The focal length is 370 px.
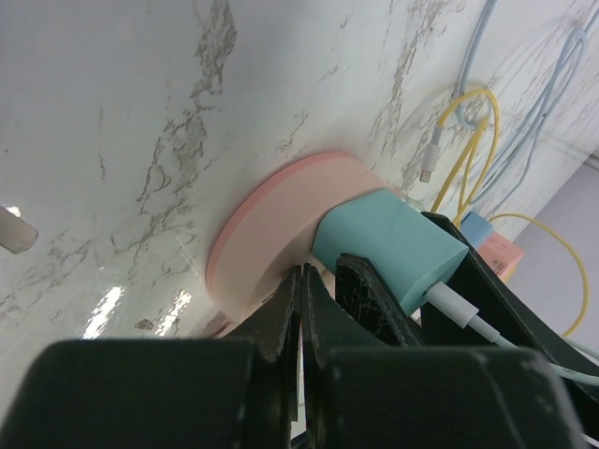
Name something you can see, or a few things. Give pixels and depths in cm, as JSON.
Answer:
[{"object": "plug", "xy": [388, 245], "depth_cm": 13.0}, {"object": "pink socket", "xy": [271, 234], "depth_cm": 14.2}]

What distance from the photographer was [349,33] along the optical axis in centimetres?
13.0

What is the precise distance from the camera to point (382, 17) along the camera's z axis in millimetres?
135

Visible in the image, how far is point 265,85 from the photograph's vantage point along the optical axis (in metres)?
0.121

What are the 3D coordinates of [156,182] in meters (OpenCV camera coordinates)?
(-0.047, -0.014, 0.117)

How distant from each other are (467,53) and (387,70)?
6.4 centimetres

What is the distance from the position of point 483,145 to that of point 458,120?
74mm

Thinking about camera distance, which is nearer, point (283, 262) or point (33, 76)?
point (33, 76)

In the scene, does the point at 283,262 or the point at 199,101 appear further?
the point at 283,262

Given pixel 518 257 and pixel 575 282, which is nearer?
pixel 518 257

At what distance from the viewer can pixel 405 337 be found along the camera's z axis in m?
0.112

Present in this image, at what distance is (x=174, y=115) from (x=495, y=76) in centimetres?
20.9

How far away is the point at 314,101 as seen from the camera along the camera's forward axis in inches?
5.51

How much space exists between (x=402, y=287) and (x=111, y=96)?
0.102m

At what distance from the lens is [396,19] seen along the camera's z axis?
0.462 feet

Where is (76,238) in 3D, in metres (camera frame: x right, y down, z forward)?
(-0.069, 0.004, 0.110)

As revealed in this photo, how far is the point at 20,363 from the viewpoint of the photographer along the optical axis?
0.414 ft

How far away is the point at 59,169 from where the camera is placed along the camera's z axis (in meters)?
0.095
